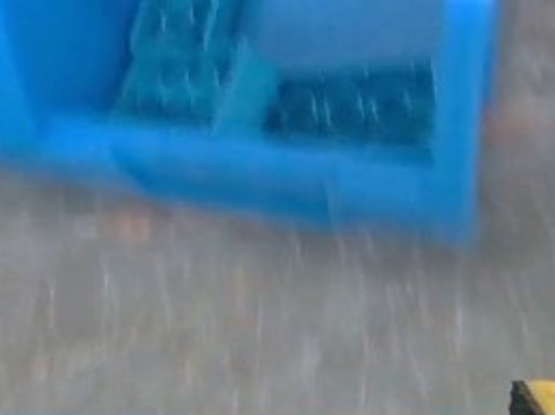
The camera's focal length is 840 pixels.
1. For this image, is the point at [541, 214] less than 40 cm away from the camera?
Yep.
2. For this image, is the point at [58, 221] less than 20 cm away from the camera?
Nope.
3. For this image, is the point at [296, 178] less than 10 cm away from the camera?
Nope.
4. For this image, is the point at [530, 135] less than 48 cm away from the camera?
Yep.
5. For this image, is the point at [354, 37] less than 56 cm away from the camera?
Yep.
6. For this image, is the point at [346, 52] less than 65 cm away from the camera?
Yep.
